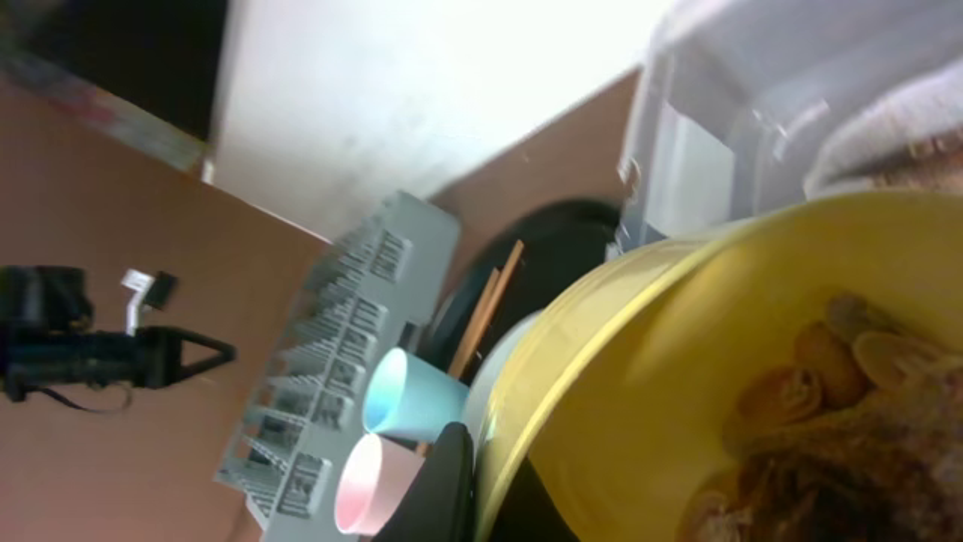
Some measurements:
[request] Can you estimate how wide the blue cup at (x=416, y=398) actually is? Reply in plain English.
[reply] I'd say 6.6cm.
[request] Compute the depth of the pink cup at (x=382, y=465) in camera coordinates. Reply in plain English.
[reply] About 37.6cm.
